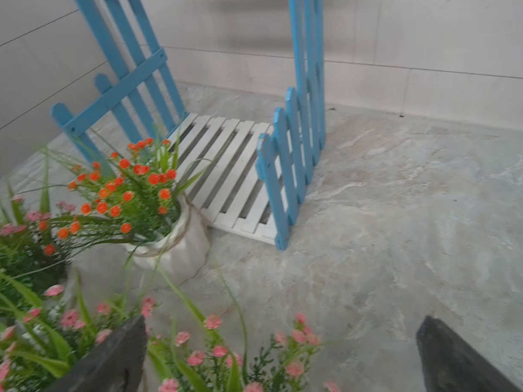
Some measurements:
In the photo, the white ribbed pot at (x=181, y=250) is found to the left of the gripper.
The lateral move that lines the hand up with the pink blossom at (x=167, y=389) is 64 mm left.
The along-axis distance from the fingertips to the rack at (x=247, y=199) works out to 304 mm.
The rack at (x=247, y=199) lies to the gripper's left.
To be level with the pink blossom at (x=167, y=389), the gripper must still advance 28 mm.
To be aimed dead at the pink blossom at (x=167, y=389), I should move in my camera view down.
